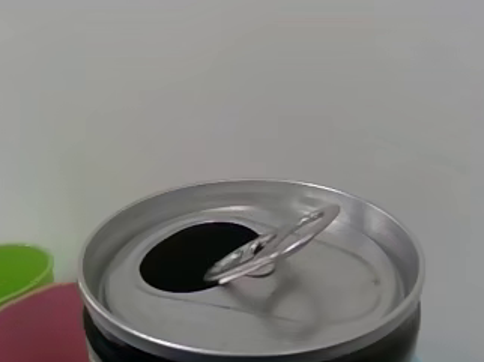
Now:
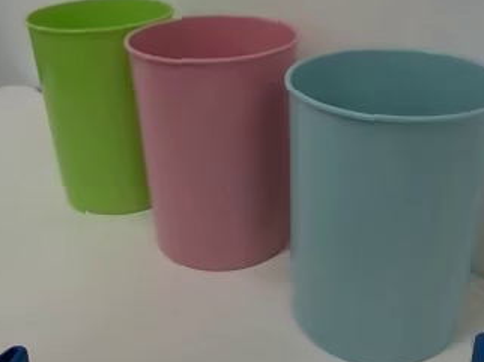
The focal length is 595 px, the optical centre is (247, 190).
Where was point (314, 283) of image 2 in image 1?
out of view
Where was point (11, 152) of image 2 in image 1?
out of view
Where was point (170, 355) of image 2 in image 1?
out of view
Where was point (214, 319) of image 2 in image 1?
out of view
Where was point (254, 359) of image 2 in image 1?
out of view
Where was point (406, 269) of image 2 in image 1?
out of view
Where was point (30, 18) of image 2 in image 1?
out of view
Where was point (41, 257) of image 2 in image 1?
out of view
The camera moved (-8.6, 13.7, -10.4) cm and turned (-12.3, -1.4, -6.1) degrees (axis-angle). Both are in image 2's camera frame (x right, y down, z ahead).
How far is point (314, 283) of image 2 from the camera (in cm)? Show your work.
Same point in image 1: out of view, so can't triangulate
Depth ~ 47.8 cm
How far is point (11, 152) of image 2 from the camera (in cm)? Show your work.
Same point in image 1: out of view, so can't triangulate
Depth ~ 86.3 cm
